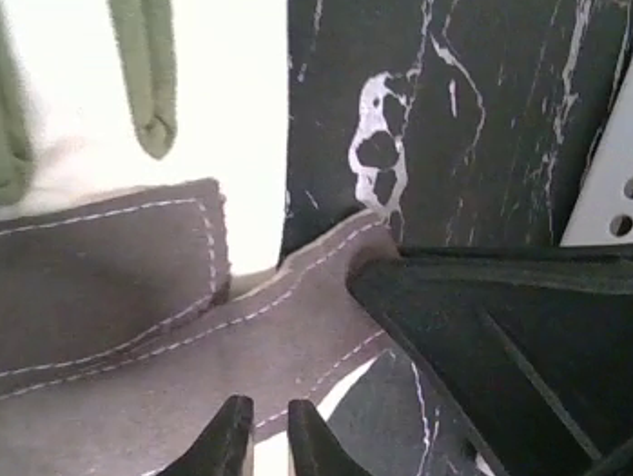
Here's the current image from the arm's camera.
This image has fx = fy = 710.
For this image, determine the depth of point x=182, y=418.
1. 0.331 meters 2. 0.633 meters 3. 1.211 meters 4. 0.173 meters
4
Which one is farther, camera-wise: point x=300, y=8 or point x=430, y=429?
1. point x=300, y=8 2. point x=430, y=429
2
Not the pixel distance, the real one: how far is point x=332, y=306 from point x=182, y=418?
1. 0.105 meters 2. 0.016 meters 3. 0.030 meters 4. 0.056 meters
4
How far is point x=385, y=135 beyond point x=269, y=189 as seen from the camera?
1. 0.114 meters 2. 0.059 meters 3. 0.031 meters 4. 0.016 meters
3
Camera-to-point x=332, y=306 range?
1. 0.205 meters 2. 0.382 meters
1
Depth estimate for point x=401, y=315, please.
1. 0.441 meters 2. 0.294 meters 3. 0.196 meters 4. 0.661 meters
3
